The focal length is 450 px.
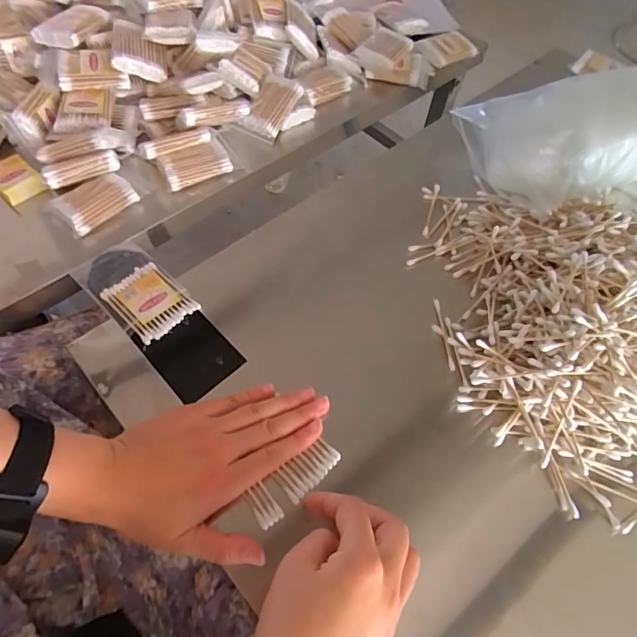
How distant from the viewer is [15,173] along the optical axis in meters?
0.471

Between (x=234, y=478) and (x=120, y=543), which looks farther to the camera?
(x=120, y=543)

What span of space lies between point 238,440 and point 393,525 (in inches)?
4.77

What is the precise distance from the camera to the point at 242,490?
1.034ft

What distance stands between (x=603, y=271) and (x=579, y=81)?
10.74 inches

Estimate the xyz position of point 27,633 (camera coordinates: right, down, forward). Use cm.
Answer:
(-20.9, 22.6, 32.2)

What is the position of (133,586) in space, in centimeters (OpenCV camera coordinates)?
(-15.3, 22.2, 37.2)

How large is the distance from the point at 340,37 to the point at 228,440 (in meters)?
0.589

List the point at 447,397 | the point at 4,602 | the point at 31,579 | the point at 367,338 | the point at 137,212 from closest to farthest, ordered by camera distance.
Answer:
the point at 4,602 < the point at 31,579 < the point at 137,212 < the point at 447,397 < the point at 367,338

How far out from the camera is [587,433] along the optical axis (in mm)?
351

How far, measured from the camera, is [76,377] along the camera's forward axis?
414 millimetres

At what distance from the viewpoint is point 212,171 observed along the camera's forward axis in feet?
1.633

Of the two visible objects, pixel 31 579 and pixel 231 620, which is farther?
pixel 31 579

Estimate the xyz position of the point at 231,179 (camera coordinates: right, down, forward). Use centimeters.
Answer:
(-10.0, -16.0, 51.4)

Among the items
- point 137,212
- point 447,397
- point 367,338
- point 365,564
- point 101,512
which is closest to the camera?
point 365,564

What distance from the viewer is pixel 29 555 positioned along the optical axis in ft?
1.201

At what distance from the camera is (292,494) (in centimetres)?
32.6

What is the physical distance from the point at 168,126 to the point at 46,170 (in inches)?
5.63

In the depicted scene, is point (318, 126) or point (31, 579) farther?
point (318, 126)

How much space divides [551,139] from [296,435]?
15.14 inches

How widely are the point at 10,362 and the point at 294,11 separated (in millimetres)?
576

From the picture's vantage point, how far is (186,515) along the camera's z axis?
0.971ft

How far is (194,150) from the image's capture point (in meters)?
0.499
